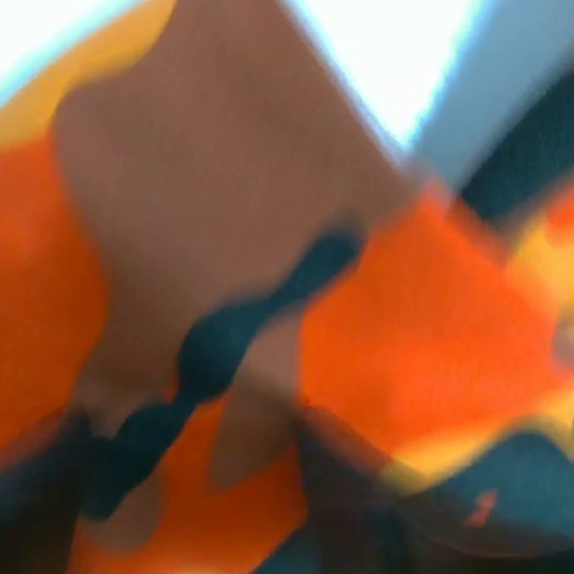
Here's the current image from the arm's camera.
How far in front of the end effector tip, along its axis, is the cloth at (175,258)?
I'd say 1.0 inches.
What lateral correction lines the TCP up with the cloth?
It's 0.1 inches to the left.
